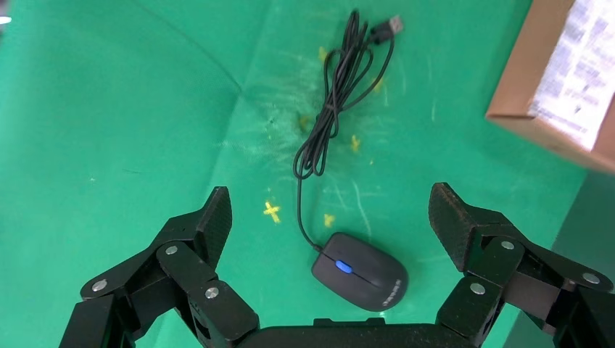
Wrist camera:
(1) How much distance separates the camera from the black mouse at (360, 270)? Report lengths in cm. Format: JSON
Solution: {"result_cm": 28.9}
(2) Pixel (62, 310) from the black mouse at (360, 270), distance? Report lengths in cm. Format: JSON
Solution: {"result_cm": 24.1}
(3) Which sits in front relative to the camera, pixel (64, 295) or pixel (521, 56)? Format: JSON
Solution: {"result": "pixel (64, 295)"}
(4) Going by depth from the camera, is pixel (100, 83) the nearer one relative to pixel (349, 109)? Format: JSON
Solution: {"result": true}
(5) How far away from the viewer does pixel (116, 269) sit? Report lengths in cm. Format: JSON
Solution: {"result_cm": 9.4}
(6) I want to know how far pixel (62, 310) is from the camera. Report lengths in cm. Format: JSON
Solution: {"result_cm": 23.9}
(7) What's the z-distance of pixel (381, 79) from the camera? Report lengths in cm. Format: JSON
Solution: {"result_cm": 28.4}
